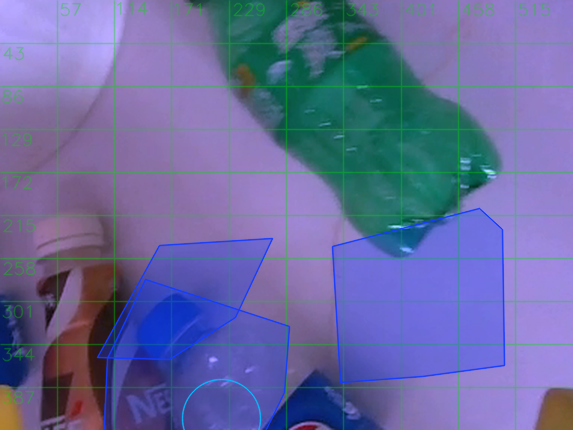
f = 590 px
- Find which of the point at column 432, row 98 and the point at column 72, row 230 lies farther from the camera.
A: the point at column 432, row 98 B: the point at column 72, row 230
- B
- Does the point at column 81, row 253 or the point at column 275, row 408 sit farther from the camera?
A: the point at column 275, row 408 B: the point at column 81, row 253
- B
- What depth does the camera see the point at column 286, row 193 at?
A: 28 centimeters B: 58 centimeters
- A
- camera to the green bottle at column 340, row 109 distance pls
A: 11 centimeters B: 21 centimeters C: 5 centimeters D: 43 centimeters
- B
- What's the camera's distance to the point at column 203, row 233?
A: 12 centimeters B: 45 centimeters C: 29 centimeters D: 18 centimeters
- C
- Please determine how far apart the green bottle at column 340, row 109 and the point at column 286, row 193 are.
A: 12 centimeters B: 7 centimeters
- B
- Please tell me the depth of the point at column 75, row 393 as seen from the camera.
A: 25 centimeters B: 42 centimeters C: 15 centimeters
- A
